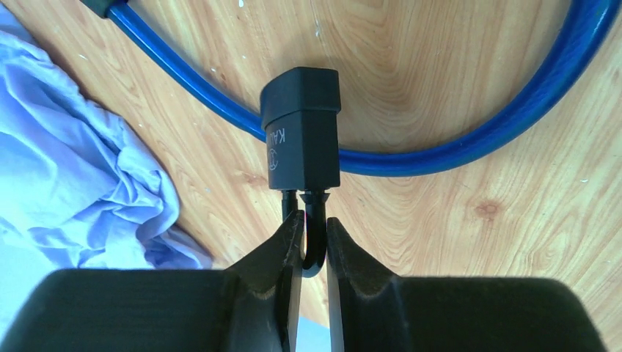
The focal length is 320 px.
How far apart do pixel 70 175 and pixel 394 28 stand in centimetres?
30.2

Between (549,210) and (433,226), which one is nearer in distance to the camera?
(549,210)

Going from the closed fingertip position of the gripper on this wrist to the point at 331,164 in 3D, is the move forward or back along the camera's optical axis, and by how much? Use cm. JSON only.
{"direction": "back", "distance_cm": 2.1}

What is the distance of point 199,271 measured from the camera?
35 millimetres

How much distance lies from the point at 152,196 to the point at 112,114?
9.4cm

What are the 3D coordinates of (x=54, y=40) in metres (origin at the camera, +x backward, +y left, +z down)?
(-0.244, 0.204, -0.108)

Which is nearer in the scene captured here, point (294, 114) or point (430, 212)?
point (294, 114)

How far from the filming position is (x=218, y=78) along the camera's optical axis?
191 millimetres

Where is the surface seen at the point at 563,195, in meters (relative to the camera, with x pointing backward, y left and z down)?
(-0.142, -0.112, 0.007)

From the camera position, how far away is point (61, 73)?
0.26 metres

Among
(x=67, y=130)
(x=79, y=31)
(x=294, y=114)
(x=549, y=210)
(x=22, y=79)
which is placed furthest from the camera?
(x=67, y=130)

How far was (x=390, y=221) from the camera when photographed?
0.22 meters

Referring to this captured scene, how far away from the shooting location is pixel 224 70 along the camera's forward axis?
0.18m

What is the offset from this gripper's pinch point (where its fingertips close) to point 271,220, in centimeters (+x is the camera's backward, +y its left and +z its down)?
(-14.9, 4.2, 2.0)

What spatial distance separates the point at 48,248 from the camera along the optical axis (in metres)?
0.37

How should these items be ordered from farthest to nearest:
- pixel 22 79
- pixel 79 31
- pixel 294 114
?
pixel 22 79 → pixel 79 31 → pixel 294 114

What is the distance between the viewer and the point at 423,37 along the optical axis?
0.12m

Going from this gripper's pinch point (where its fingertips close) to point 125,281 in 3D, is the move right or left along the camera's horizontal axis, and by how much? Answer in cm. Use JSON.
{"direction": "left", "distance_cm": 2.0}

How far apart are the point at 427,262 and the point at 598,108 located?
149mm

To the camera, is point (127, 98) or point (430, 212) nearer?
point (430, 212)

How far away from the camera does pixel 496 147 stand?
0.423ft

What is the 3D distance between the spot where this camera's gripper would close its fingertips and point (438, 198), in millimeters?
76

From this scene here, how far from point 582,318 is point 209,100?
19.0 cm

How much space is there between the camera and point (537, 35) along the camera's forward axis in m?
0.10

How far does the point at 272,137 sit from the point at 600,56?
4.69 inches

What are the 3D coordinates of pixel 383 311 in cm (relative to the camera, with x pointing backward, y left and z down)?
(-4.1, -0.9, 1.7)

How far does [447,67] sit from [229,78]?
0.12m
